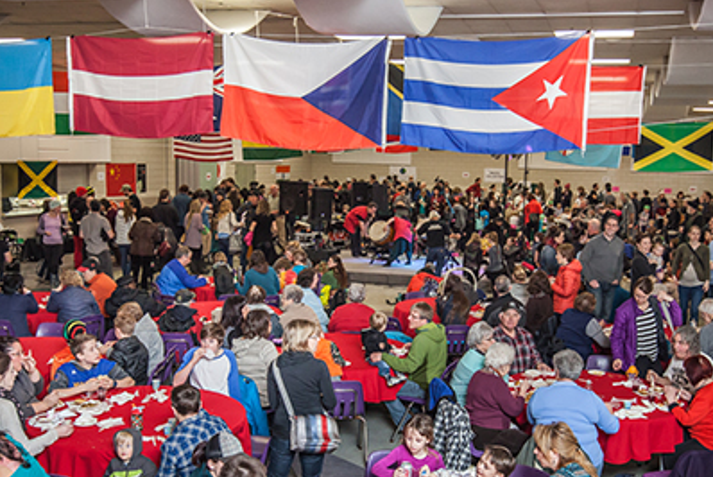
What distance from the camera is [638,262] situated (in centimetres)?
966

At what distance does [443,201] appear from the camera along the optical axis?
19.8m

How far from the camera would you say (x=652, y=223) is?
66.1 ft

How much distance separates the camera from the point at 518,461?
455 cm

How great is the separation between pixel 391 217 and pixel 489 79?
1049cm

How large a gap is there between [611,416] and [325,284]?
4811mm

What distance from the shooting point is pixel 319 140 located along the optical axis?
22.8 ft

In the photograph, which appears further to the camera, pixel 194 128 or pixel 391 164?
pixel 391 164

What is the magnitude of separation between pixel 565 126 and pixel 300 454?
3569 mm

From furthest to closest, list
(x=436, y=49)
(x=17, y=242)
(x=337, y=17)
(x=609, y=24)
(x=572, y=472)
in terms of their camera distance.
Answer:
(x=17, y=242) → (x=609, y=24) → (x=337, y=17) → (x=436, y=49) → (x=572, y=472)

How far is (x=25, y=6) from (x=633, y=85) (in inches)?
336

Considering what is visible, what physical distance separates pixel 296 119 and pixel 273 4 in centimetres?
426

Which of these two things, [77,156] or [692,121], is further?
[692,121]

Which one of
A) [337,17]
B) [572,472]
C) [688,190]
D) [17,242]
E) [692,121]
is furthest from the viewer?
[688,190]

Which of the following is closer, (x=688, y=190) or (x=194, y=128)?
(x=194, y=128)

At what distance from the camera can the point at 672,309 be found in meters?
7.95

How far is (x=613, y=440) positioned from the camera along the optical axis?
5.15m

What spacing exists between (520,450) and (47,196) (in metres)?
15.4

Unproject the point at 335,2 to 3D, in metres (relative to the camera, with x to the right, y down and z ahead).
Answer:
(-0.21, -2.53, 7.96)

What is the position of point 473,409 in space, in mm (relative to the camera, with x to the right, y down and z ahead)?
(840, 1224, 5062)

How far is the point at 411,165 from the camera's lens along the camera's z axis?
99.4 feet

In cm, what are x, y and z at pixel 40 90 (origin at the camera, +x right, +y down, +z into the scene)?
(-333, -155, 785)

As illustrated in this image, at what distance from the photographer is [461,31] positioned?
39.7 ft
